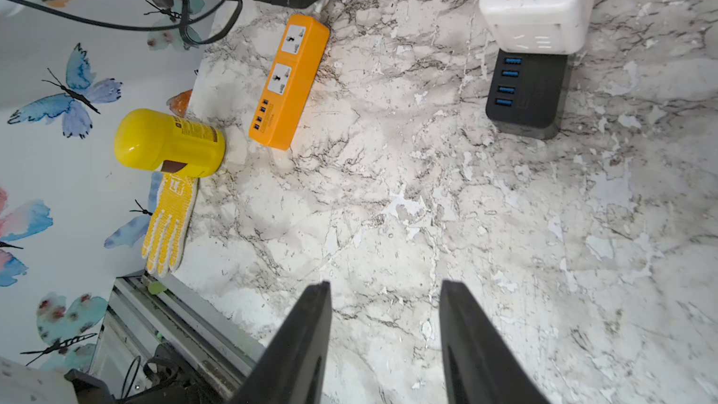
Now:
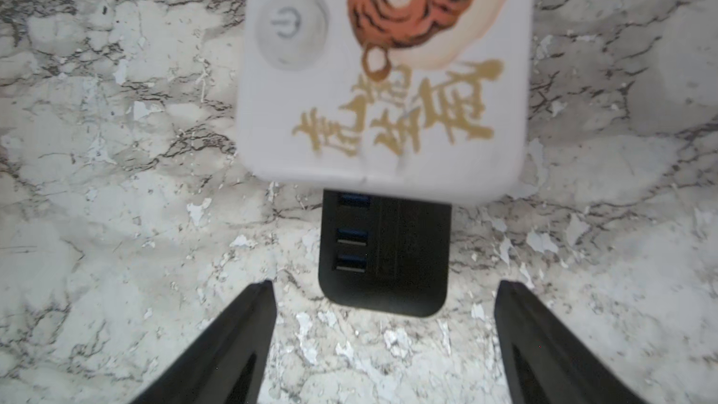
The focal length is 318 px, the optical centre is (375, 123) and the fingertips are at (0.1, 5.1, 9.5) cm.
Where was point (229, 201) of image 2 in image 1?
[437, 93]
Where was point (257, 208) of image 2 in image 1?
[451, 96]
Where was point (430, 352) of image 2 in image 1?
[542, 180]
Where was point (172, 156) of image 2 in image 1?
[411, 71]
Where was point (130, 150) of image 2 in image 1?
[391, 68]
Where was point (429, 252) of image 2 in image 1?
[548, 94]
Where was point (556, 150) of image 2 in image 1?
[646, 67]
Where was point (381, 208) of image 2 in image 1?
[525, 74]
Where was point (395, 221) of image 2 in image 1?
[531, 80]
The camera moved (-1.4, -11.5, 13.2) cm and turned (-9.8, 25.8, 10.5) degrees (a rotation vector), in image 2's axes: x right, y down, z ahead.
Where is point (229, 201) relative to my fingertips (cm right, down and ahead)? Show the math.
Match in image 1: (437, 93)
Lens distortion: small
With the camera's turn undone = (437, 93) rotated by (9.8, -25.8, -10.5) degrees = (279, 37)
Shift in y = 37 - 201 = -164 px
Pixels from centre = 37 - 123 = -86 px
Depth = (focal length * move down - pixels from centre * move ahead) / shift = (318 * (-11.5) - (-86) * 13.2) / (-164) = (-3657 - (-1135.2)) / (-164) = -2521.8 / (-164) = 15.4 cm
Right of the camera ~ -7.1 cm
Down from the camera ~ 3.5 cm
From the fingertips = (right, down, depth) - fingertips = (-7.1, 3.5, 15.4) - (0.1, 5.1, 9.5) = (-7.2, -1.6, 5.9) cm
Between the fingers? no
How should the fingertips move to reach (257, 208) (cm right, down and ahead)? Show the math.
Match in image 1: (451, 96)
Lens distortion: small
With the camera's turn undone = (451, 96) rotated by (9.8, -25.8, -10.5) degrees = (294, 39)
Shift in y = 39 - 208 = -169 px
Pixels from centre = 39 - 123 = -84 px
Depth = (focal length * move down - pixels from centre * move ahead) / shift = (318 * (-11.5) - (-84) * 13.2) / (-169) = (-3657 - (-1108.8)) / (-169) = -2548.2 / (-169) = 15.1 cm
Right of the camera ~ -5.6 cm
Down from the camera ~ 3.8 cm
From the fingertips = (right, down, depth) - fingertips = (-5.6, 3.8, 15.1) - (0.1, 5.1, 9.5) = (-5.7, -1.3, 5.6) cm
Between the fingers? no
